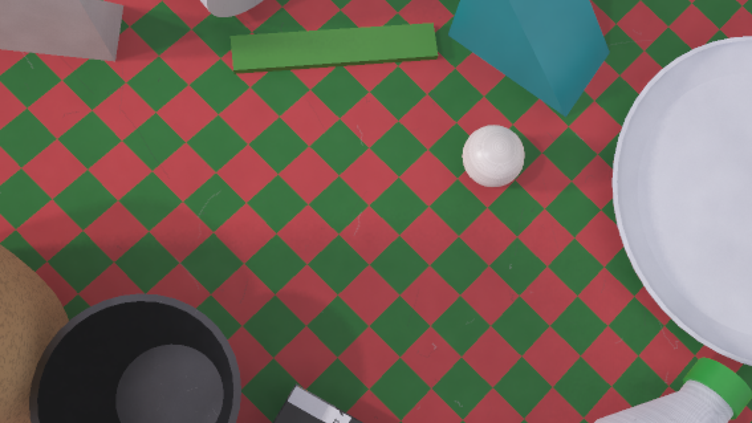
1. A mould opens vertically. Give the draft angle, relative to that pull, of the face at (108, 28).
Around 0 degrees.
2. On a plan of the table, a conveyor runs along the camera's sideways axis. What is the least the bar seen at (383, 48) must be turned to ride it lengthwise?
Around 7 degrees.
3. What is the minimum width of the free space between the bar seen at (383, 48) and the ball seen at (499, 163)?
Around 5.1 centimeters.
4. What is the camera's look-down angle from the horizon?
Around 76 degrees.
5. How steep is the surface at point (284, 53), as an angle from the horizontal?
Around 0 degrees.
